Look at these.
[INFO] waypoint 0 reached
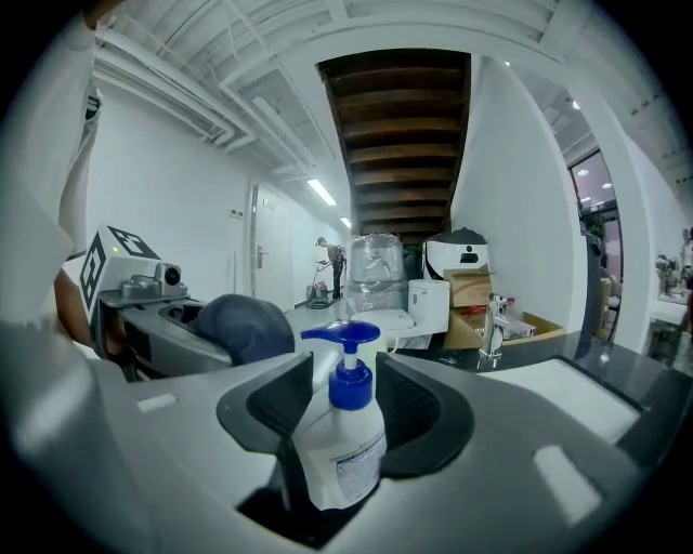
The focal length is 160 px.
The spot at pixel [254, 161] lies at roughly 1.87 metres from the camera.
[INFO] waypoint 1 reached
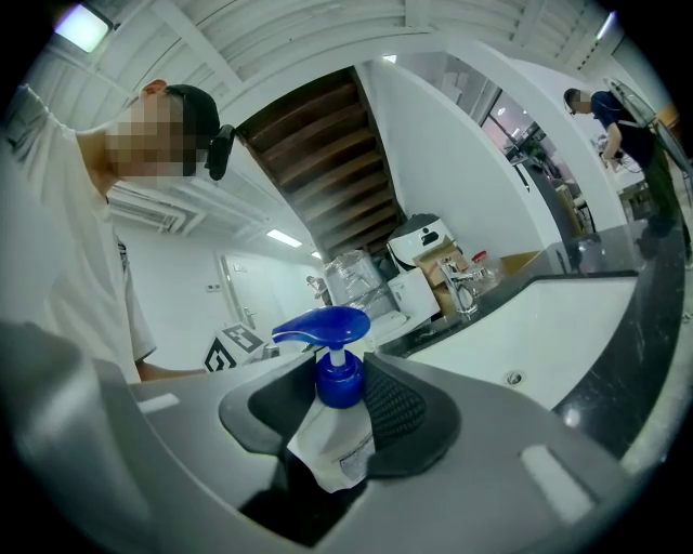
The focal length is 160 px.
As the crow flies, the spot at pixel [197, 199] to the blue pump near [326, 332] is 2.19 metres.
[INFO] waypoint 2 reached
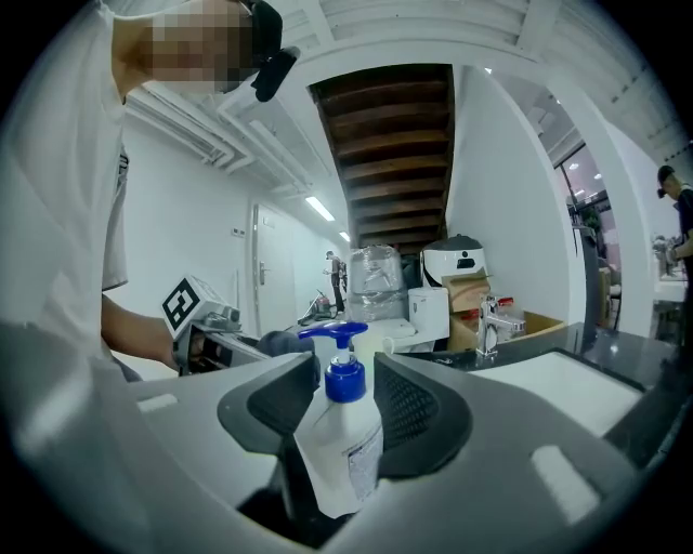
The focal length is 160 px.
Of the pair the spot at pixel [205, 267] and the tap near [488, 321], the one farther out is the spot at pixel [205, 267].
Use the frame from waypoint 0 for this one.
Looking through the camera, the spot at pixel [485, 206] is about 1.15 metres away.
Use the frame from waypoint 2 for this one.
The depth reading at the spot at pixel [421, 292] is 1.02 metres.
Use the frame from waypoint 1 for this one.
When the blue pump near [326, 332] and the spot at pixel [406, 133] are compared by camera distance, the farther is the spot at pixel [406, 133].
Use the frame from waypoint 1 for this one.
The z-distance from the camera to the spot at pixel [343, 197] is 1.89 metres.
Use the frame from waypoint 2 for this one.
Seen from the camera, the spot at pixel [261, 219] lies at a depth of 2.18 metres.
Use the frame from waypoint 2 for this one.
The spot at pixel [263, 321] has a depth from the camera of 2.06 metres.
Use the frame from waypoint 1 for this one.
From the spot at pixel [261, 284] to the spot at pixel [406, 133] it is 2.86 metres.
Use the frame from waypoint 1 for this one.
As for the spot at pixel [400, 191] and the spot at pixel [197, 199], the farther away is the spot at pixel [400, 191].
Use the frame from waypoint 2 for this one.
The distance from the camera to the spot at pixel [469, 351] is 0.38 metres.
